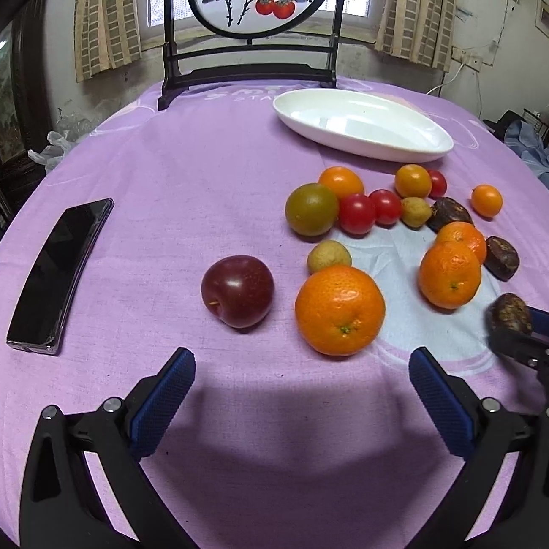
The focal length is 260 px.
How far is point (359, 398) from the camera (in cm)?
12.4
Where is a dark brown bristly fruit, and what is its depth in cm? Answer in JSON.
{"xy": [503, 262], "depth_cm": 17.2}
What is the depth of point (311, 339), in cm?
12.2
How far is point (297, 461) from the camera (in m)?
0.103
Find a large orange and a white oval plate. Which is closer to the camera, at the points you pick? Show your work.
Large orange: pixel (338, 303), depth: about 11.3 cm
White oval plate: pixel (364, 124), depth: about 33.4 cm
Comparison: 11.3 < 33.4
Answer: large orange
